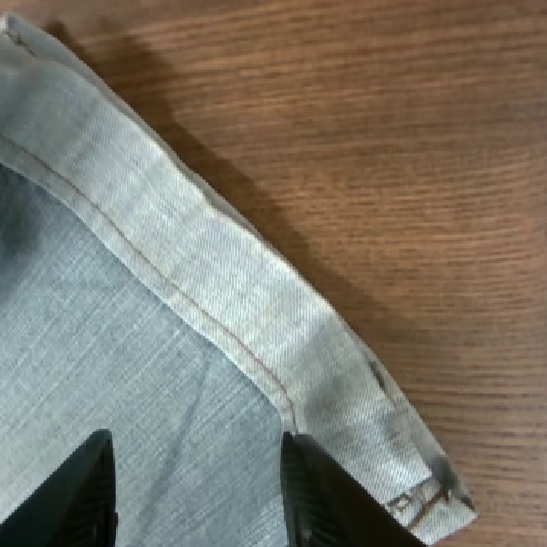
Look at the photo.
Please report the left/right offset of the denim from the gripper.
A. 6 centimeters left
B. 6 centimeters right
A
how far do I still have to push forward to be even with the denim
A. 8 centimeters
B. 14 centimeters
A
